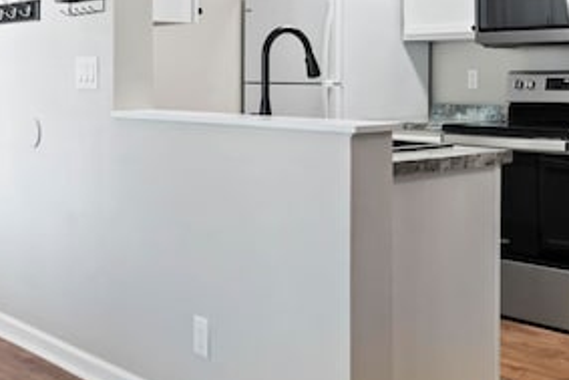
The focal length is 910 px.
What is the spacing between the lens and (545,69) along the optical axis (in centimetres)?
449

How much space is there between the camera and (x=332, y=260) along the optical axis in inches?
92.7

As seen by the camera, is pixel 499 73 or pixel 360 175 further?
pixel 499 73

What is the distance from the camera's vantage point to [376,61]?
484cm

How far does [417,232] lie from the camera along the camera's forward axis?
2.58 meters

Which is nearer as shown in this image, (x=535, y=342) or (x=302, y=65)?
(x=535, y=342)

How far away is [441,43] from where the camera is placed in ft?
16.6

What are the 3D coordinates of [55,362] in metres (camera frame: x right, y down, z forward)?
(-0.86, 0.65, 3.64)

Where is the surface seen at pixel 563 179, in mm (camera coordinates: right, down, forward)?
(1207, -40, 3854)

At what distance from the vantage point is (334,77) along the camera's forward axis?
4699 mm

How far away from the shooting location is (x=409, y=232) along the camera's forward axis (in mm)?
2552

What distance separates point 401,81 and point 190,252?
2400 millimetres

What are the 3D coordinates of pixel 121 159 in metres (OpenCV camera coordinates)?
(-0.56, -0.11, 3.24)

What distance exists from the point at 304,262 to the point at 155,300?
80cm

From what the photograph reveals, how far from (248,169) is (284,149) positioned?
18cm

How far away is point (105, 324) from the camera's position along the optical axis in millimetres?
3366

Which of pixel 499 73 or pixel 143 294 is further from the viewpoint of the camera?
pixel 499 73

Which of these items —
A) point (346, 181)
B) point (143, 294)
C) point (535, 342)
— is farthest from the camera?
point (535, 342)

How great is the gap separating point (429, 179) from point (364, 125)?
41 centimetres

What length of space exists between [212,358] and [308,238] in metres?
0.61

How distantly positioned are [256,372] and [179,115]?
844 mm

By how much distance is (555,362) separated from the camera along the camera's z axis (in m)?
3.50

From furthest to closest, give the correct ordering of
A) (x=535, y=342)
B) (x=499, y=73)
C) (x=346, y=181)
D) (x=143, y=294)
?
(x=499, y=73) → (x=535, y=342) → (x=143, y=294) → (x=346, y=181)
